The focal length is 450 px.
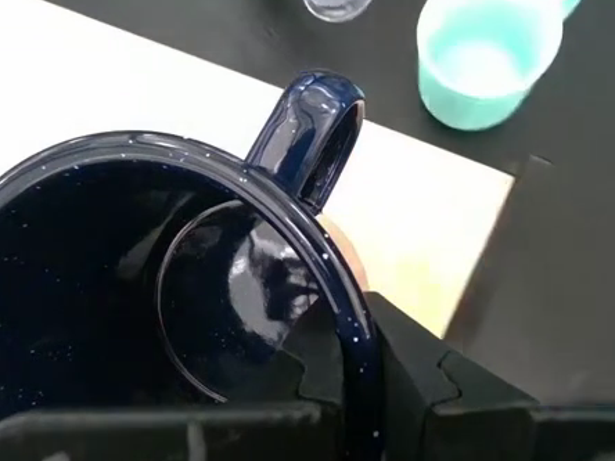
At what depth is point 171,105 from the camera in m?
0.280

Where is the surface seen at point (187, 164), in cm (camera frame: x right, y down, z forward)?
(-2.5, -1.4, 9.5)

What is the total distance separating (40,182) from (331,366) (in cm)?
7.8

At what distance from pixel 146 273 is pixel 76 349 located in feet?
0.102

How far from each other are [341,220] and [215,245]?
113 mm

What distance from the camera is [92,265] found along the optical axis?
5.39 inches

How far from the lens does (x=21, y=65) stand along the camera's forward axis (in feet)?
1.002

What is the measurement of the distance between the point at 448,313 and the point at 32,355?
0.592ft

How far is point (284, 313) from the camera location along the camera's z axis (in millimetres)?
142

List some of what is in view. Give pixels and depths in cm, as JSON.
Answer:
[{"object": "navy mug", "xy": [143, 317], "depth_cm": 15.2}]

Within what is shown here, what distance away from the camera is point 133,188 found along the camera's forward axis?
0.412ft

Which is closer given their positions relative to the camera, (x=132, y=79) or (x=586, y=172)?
(x=132, y=79)

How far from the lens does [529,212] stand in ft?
1.192

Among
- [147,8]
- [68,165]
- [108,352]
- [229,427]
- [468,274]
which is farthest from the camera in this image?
[147,8]

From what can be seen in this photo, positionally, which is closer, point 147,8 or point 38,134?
point 38,134

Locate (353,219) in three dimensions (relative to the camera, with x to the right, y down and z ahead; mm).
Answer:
(26, -6, 248)

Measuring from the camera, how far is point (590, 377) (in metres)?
0.339

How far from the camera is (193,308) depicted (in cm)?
15.2
